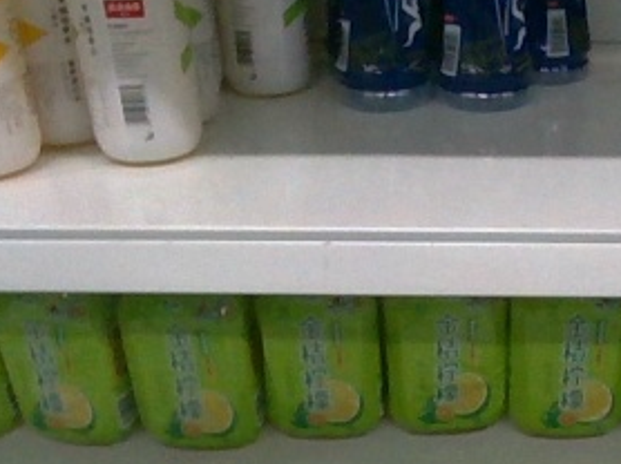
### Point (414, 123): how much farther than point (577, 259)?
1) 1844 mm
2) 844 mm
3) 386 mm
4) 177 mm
4) 177 mm

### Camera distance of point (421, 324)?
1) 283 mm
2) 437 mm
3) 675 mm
3) 675 mm

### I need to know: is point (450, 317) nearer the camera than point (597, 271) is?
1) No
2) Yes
1) No

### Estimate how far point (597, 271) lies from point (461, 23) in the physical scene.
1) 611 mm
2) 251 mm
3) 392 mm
2) 251 mm

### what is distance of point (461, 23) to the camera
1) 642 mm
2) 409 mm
1) 642 mm

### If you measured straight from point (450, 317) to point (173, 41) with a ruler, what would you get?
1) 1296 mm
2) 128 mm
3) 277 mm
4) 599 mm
3) 277 mm

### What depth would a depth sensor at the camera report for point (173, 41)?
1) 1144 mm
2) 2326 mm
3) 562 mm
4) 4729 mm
3) 562 mm

